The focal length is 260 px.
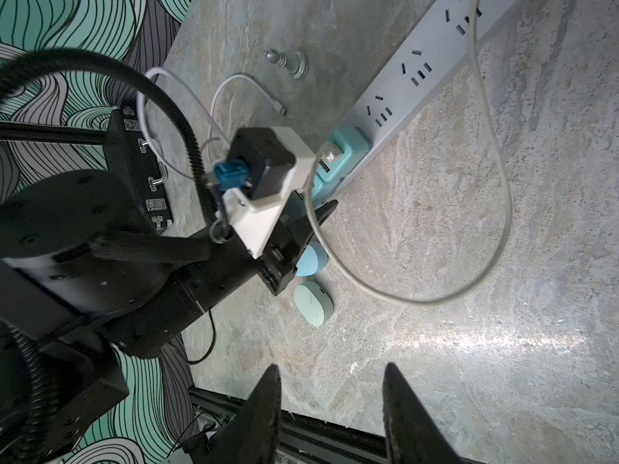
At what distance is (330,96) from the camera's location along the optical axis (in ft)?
1.016

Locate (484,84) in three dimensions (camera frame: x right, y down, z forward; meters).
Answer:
(0.146, -0.115, 0.208)

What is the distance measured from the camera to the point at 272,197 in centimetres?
17.5

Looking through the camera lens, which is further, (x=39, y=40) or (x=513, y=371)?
(x=39, y=40)

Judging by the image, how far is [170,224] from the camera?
671 millimetres

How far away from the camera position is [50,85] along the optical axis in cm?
58.9

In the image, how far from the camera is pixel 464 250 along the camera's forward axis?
235mm

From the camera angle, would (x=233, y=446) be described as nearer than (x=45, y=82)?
Yes

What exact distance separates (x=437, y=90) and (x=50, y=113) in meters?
0.852

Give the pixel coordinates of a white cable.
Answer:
(508, 207)

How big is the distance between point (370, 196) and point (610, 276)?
200 millimetres

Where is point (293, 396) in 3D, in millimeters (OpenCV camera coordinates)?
(-26, 261, 449)

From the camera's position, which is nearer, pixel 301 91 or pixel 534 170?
pixel 534 170

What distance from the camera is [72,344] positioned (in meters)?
0.171

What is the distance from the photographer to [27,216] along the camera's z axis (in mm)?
143

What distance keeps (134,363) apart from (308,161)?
2.658 ft

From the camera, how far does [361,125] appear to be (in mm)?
253

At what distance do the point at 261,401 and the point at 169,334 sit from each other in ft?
0.519
